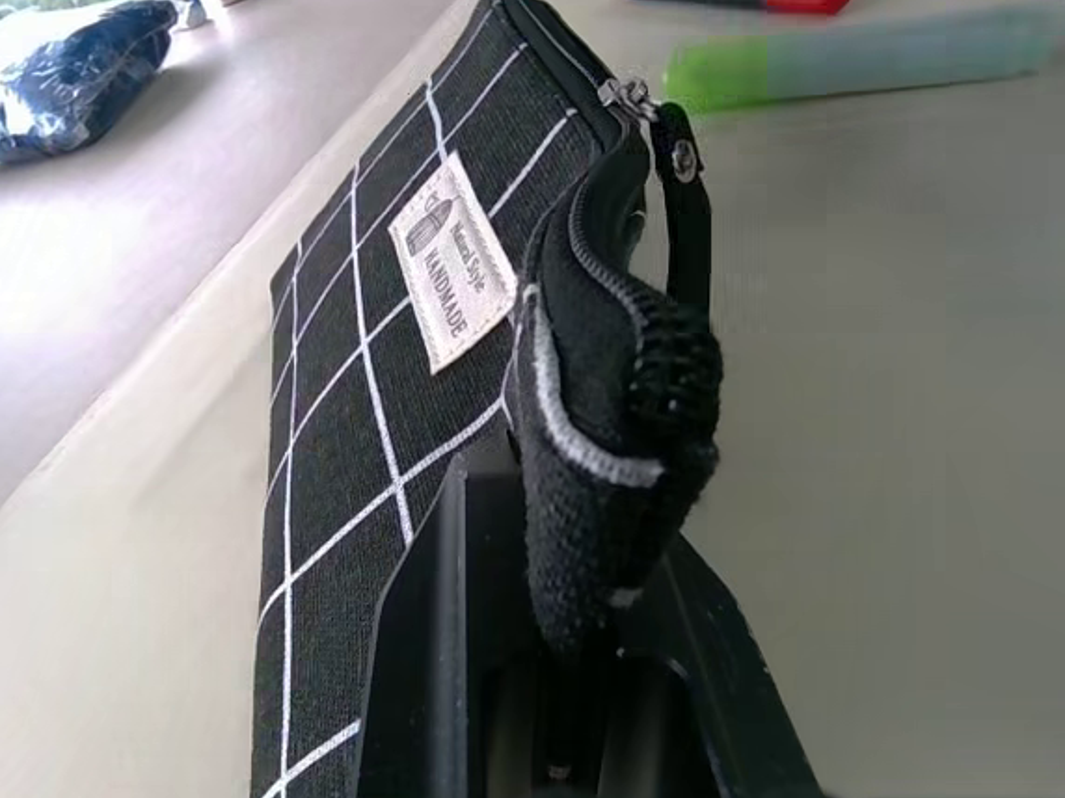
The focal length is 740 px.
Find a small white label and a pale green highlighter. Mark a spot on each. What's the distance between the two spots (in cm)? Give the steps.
Small white label: at (455, 259), depth ≈ 15.8 cm
Pale green highlighter: at (861, 60), depth ≈ 22.6 cm
Gap across the image ≈ 14.8 cm
Depth gap = 22.6 − 15.8 = 6.8 cm
Total distance = √(gap across the image² + depth gap²) = √(14.8² + 6.8²) = 16.3 cm
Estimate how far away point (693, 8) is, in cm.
32.0
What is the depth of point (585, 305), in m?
0.068
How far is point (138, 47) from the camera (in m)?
0.498
